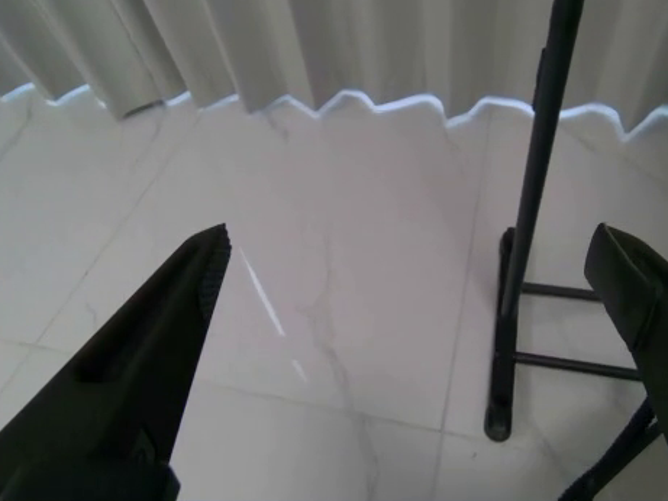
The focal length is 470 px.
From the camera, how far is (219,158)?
119.6cm

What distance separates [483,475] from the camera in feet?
2.172

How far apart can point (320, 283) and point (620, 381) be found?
0.543 metres

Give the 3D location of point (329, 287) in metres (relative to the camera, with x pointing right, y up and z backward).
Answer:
(-0.006, -0.071, -0.908)

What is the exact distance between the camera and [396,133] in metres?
1.146

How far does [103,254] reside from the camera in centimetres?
106.5

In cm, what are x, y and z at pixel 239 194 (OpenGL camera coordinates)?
(-21.4, 12.9, -110.6)

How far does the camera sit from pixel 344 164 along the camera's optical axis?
3.642 ft

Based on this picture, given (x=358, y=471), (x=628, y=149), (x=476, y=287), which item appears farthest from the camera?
(x=628, y=149)

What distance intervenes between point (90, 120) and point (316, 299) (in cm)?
94.0

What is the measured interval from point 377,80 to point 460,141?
26.2 cm

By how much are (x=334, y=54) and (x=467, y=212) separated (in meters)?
0.521

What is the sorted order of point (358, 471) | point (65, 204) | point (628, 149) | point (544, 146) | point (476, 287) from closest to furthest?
point (544, 146) < point (358, 471) < point (476, 287) < point (628, 149) < point (65, 204)

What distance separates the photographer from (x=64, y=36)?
1221 mm

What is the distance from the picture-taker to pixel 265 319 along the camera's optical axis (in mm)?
890

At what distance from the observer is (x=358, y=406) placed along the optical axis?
2.481 feet

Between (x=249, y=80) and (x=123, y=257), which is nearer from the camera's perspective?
(x=123, y=257)

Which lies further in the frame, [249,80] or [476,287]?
[249,80]

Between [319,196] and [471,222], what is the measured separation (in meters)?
0.340

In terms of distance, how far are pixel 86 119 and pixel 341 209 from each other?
860 millimetres

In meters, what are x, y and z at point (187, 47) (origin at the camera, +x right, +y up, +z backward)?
(-0.362, 0.509, -1.199)

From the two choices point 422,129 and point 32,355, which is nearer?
point 32,355

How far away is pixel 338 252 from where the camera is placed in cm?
95.5
